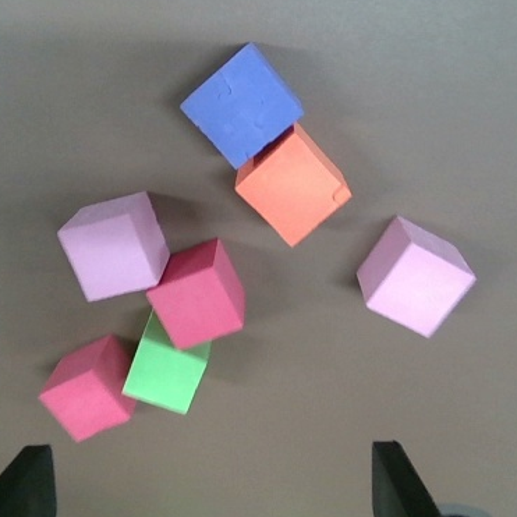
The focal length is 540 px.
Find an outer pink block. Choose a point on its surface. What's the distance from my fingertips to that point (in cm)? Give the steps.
Where the fingertips would meet: at (214, 450), depth ≈ 16.4 cm
Outer pink block: at (414, 276), depth ≈ 41.0 cm
Forward = object depth - fingertip depth = 41.0 - 16.4 = 24.6 cm
Right of the fingertips ≈ 13.6 cm
Down from the fingertips ≈ -4.3 cm
Straight-line distance = √(forward² + right² + down²) = √(24.6² + 13.6² + (-4.3)²) = 28.4 cm
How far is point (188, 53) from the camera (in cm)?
40.7
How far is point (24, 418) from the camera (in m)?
0.555
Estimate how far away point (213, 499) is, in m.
0.588
